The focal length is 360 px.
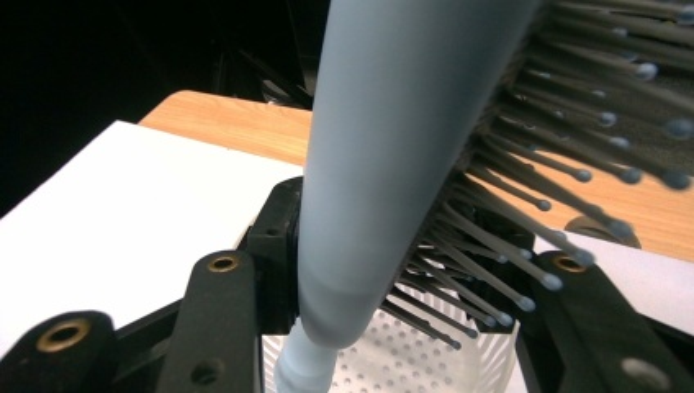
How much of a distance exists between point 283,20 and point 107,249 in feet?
3.769

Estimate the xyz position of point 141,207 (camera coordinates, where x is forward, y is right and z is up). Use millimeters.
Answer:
(349, -202, -11)

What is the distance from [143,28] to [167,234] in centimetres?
113.0

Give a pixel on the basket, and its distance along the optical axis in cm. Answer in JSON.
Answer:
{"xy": [410, 361], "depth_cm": 21.6}

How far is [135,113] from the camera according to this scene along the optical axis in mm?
1161

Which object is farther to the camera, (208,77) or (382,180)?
(208,77)

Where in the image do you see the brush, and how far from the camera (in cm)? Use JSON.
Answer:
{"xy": [385, 164], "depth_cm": 5.1}

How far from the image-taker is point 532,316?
0.066 metres

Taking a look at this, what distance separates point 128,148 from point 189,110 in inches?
3.78

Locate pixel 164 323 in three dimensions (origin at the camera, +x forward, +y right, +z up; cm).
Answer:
(6.6, -3.4, -2.4)

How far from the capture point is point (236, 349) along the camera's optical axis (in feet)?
0.171

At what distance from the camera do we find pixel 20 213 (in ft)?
1.234

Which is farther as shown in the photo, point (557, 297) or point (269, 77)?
point (269, 77)

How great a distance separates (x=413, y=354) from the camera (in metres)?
0.218

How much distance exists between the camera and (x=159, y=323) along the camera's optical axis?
0.215 ft

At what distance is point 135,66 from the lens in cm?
114.6

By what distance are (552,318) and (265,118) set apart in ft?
1.357

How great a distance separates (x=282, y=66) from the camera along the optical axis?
1390 mm

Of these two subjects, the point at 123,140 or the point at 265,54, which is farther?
the point at 265,54
